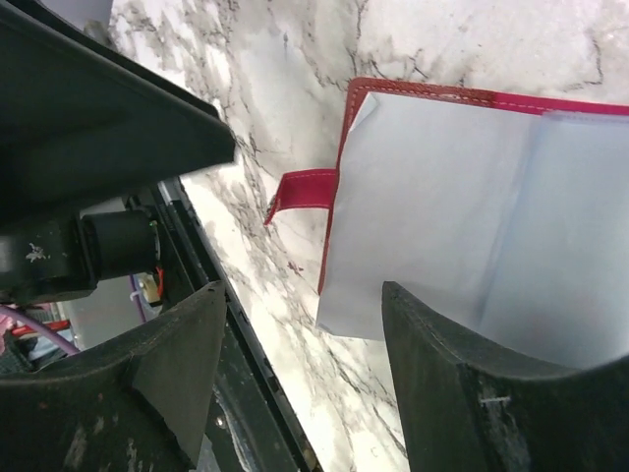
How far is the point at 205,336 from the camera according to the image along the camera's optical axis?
0.391 feet

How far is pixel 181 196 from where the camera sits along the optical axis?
1.139ft

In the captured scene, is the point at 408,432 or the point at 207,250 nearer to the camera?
the point at 408,432

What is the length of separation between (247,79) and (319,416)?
0.746 ft

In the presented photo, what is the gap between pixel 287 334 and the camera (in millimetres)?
264

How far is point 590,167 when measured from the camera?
12.3 cm

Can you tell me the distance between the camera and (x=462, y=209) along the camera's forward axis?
0.15 meters

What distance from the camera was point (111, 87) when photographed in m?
0.11

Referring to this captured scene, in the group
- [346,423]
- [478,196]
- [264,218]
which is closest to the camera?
[478,196]

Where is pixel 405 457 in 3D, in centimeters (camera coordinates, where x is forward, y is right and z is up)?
(20.4, 4.7, -11.7)

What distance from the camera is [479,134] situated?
0.452 ft

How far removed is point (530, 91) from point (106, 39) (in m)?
0.48

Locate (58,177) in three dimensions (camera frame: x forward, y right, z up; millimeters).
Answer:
(111, -76, 18)

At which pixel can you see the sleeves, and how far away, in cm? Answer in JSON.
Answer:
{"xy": [472, 236], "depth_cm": 14.7}

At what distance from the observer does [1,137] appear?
10.3cm

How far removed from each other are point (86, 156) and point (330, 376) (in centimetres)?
18.3

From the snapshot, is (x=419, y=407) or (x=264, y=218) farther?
(x=264, y=218)

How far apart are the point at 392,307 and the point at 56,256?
27.9 cm
